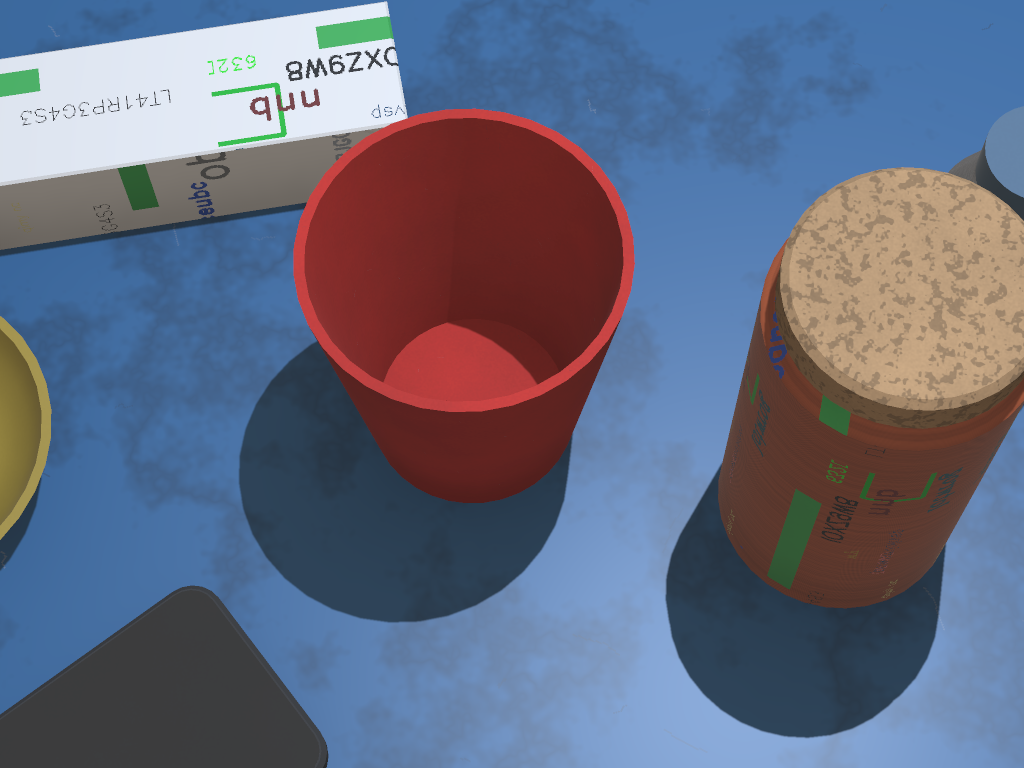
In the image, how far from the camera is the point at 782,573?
59.6cm

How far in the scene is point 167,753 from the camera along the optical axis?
23.20 inches

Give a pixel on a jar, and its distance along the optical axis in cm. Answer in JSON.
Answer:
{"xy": [875, 385], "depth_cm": 47.9}

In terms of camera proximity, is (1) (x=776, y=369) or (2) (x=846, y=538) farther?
(2) (x=846, y=538)

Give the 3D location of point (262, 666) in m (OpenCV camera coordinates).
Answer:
(-0.073, 0.083, 0.600)

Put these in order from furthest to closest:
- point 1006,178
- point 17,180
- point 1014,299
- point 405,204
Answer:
point 17,180
point 405,204
point 1006,178
point 1014,299

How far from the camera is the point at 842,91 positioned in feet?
2.26

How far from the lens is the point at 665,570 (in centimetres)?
61.9

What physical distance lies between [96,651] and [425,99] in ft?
0.71

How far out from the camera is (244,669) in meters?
0.60

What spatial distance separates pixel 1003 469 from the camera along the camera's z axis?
2.074 ft

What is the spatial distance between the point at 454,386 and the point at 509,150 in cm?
9.6

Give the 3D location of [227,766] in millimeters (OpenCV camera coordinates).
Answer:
(-82, 110, 588)

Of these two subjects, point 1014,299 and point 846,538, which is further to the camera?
point 846,538

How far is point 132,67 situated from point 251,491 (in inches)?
5.52

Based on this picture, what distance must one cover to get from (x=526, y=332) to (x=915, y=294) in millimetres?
183

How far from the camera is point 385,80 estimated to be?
64.3cm

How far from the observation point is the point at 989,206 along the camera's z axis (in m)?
0.50
